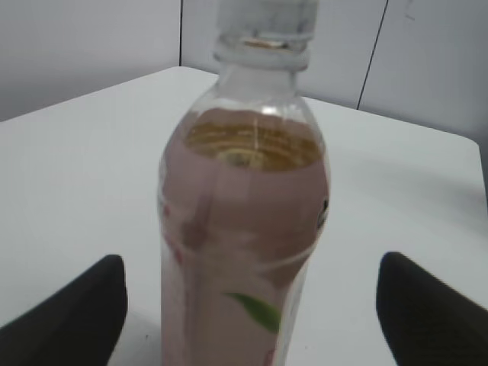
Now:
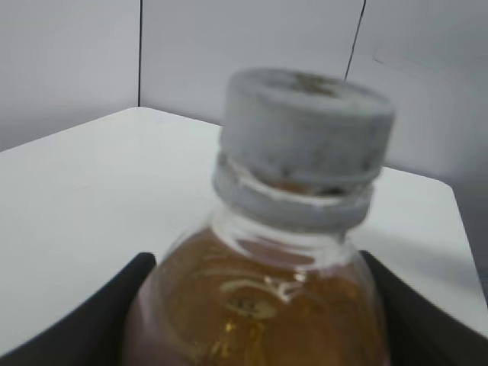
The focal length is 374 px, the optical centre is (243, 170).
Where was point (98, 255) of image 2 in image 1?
[147, 179]
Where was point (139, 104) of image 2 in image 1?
[180, 64]
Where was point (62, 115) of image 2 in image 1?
[112, 72]
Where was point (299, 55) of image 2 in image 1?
[330, 14]
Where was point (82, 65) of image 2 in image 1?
[130, 26]
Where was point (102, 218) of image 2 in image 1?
[149, 154]
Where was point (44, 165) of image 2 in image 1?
[100, 112]
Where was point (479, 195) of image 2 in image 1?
out of view
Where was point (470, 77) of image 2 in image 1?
out of view
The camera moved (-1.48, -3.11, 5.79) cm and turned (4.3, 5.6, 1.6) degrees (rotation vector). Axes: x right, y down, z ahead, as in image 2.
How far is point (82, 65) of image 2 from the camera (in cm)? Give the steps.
In image 1: (130, 26)
Lens distortion: small
Without the rotation = (130, 26) rotated by (-4.3, -5.6, -1.6) degrees = (89, 57)
Shift in y = 57 - 65 = -8 px, too small to triangulate
Depth by eye ≈ 62.1 cm
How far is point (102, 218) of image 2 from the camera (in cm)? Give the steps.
In image 1: (149, 154)
Lens distortion: small
Without the rotation = (149, 154) rotated by (-4.3, -5.6, -1.6) degrees = (109, 185)
Shift in y = 185 - 218 = -33 px
Pixels from centre = 185 - 170 = 15 px
Depth = (focal length × move down - pixels from centre × move ahead) / shift = (374 × (-3.11) - 15 × 5.79) / (-33) = (-1163.14 - 86.85) / (-33) = -1249.99 / (-33) = 37.9 cm
